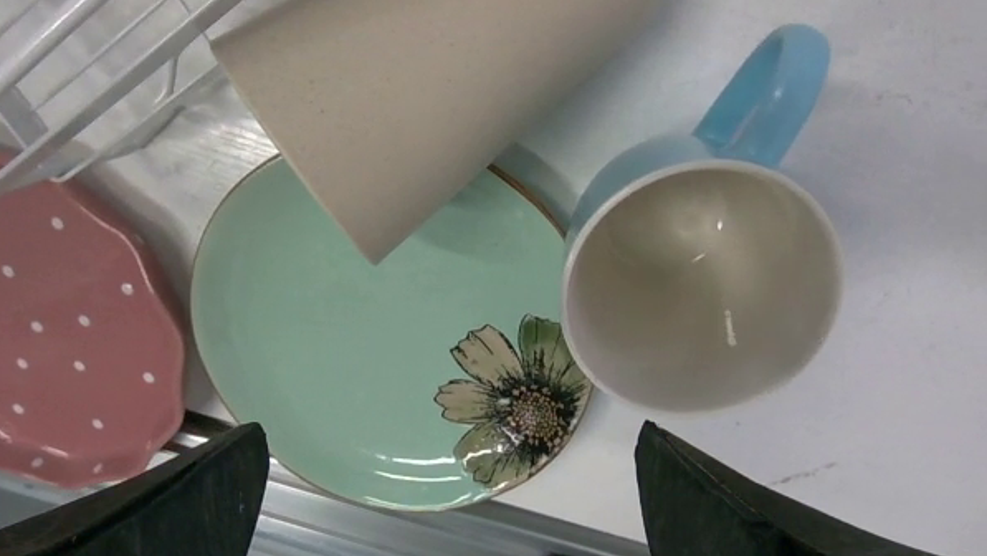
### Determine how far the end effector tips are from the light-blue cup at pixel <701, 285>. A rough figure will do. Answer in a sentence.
From the end effector fingertips to the light-blue cup at pixel <701, 285> it is 17 cm.

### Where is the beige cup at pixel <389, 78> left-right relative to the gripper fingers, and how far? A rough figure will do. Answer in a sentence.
Lining my fingers up with the beige cup at pixel <389, 78> takes a sideways move of 2 cm to the left.

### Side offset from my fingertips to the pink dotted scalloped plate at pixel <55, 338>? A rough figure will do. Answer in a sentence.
Compared with the fingertips, the pink dotted scalloped plate at pixel <55, 338> sits off to the side by 22 cm to the left.

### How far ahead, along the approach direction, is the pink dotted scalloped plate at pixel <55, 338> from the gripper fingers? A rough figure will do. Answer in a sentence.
The fingertips would come level with the pink dotted scalloped plate at pixel <55, 338> after a forward move of 15 cm.

